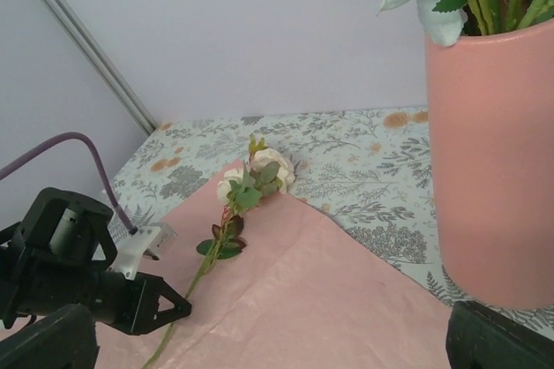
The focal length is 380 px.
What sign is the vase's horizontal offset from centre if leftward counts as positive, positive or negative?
Negative.
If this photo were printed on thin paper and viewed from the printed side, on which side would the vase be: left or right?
Right.
